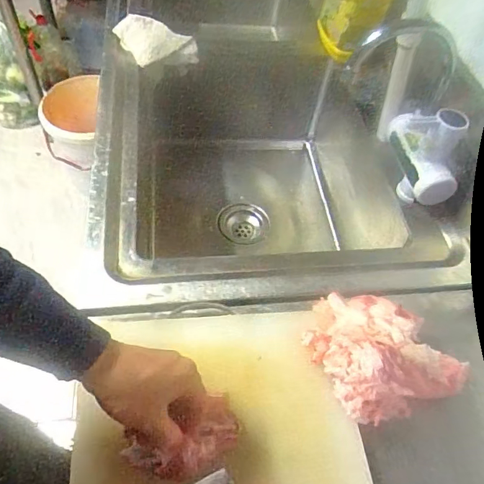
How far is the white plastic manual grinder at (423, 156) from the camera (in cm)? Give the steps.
Edges: (440, 109), (440, 203)
Physical span ≈ 14.6 cm
Span in pixels = 203 - 109 = 94 px
Focal length ≈ 440 px
Depth = focal length * physical span / span in pixels = 440 * 14.6 / 94 = 68.3 cm
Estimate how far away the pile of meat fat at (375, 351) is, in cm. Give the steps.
Edges: (329, 293), (443, 397)
Physical span ≈ 17.7 cm
Span in pixels = sqrt((443 - 329)^2 + (397 - 293)^2) = 154 px
Depth = focal length * physical span / span in pixels = 440 * 17.7 / 154 = 50.6 cm
